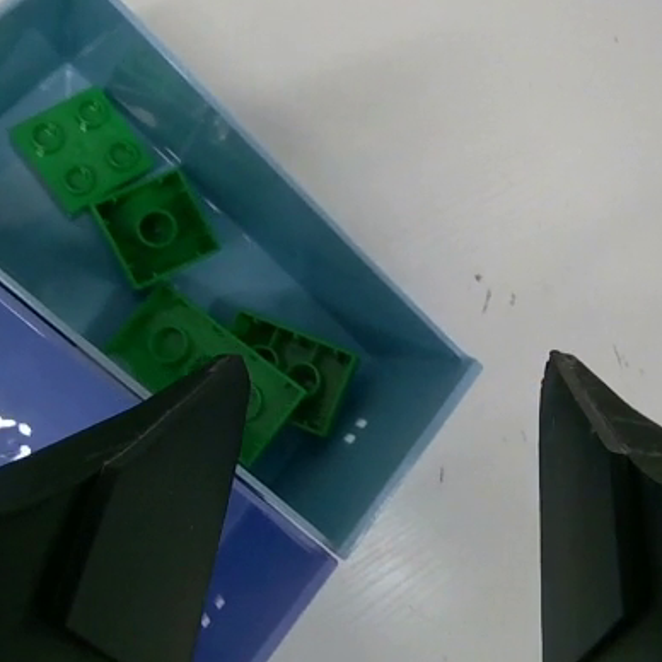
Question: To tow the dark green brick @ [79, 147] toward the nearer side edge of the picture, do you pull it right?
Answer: no

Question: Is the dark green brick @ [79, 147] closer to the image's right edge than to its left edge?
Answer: no

